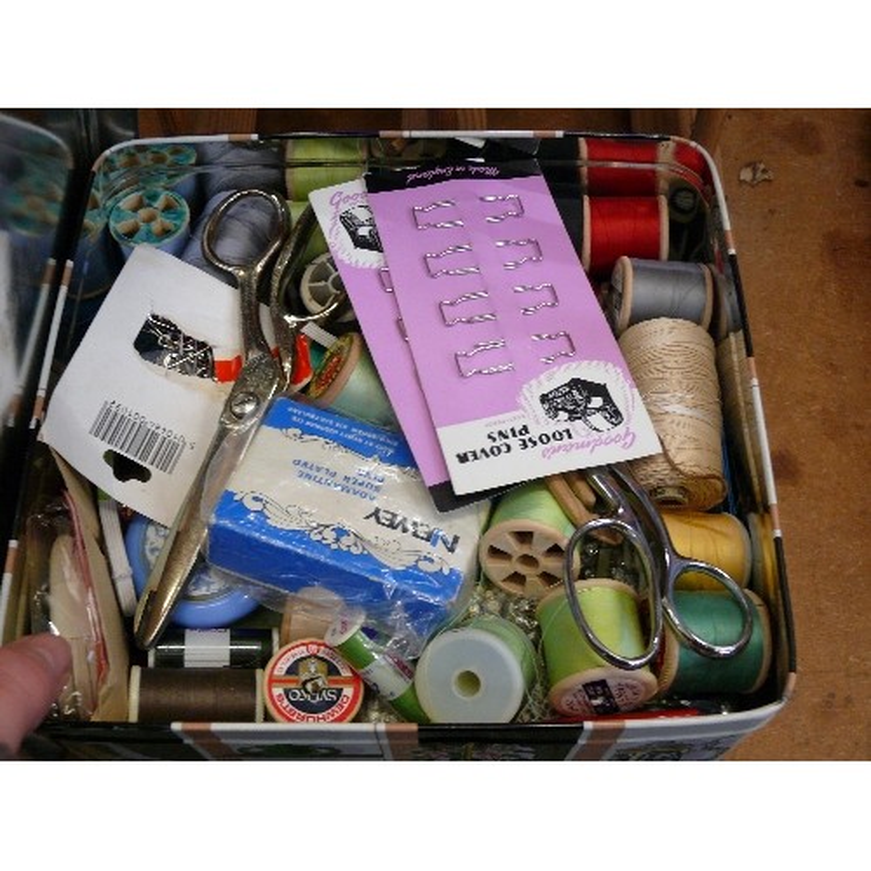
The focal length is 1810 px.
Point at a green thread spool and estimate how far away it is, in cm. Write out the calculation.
Position in the image: (582, 661)
Edges: (584, 580), (601, 713)
Size in pixels = sqrt((601 - 584)^2 + (713 - 580)^2) = 134 px
Actual size ≈ 3.9 cm
Distance from the camera = focal length * actual size / size in pixels = 1810 * 3.9 / 134 = 52.7 cm
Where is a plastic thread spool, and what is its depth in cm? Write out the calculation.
Position in the image: (195, 695)
Edges: (129, 695), (262, 695)
Size in pixels = 262 - 129 = 133 px
Actual size ≈ 3.9 cm
Distance from the camera = focal length * actual size / size in pixels = 1810 * 3.9 / 133 = 53.1 cm
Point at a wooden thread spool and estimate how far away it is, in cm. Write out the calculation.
Position in the image: (678, 411)
Edges: (664, 317), (692, 509)
Size in pixels = sqrt((692 - 664)^2 + (509 - 317)^2) = 194 px
Actual size ≈ 6.0 cm
Distance from the camera = focal length * actual size / size in pixels = 1810 * 6.0 / 194 = 56.0 cm
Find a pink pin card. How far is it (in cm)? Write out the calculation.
Position in the image: (504, 326)
Edges: (427, 169), (573, 469)
Size in pixels = sqrt((573 - 427)^2 + (469 - 169)^2) = 334 px
Actual size ≈ 10.4 cm
Distance from the camera = focal length * actual size / size in pixels = 1810 * 10.4 / 334 = 56.4 cm
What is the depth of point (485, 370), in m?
0.558
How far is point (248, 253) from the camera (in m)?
0.593
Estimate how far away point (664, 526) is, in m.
0.533
